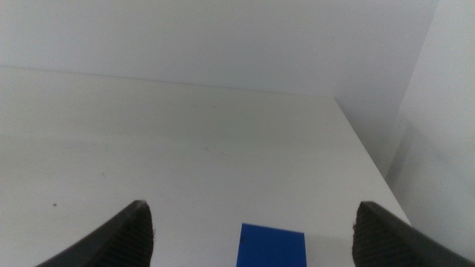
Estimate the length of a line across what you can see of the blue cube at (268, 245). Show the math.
Physical span ≈ 5.0 cm
Edges: (239, 245), (304, 245)
Span in pixels = 304 - 239 = 65 px
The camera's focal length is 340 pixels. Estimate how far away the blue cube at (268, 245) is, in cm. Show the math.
Distance = focal length · physical span / span in pixels = 340 · 5.0 / 65 = 26.2 cm
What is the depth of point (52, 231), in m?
0.302
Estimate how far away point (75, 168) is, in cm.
38.2
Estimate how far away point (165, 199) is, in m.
0.357
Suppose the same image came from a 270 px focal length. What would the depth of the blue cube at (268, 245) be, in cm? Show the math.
Distance = focal length · physical span / span in pixels = 270 · 5.0 / 65 = 20.8 cm
